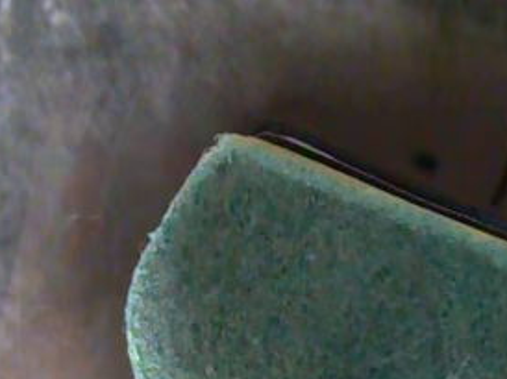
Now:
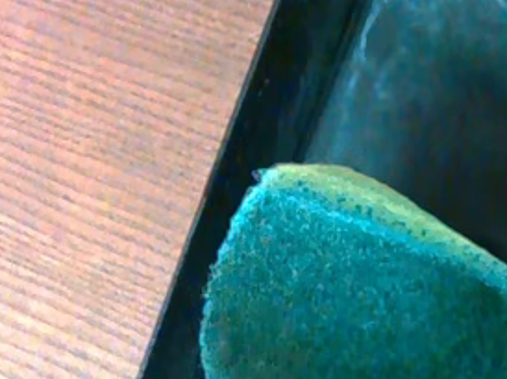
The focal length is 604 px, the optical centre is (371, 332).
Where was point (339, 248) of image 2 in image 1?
moved
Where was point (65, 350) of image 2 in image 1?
out of view
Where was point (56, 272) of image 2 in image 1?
out of view
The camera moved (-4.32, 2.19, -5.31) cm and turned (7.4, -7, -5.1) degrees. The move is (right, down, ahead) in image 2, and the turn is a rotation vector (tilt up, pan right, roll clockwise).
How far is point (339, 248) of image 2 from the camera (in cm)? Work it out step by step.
Match in image 1: it moved, so can't triangulate
Estimated depth ≈ 8.0 cm
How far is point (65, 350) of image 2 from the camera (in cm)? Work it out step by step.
Match in image 1: out of view, so can't triangulate
Estimated depth ≈ 19.6 cm
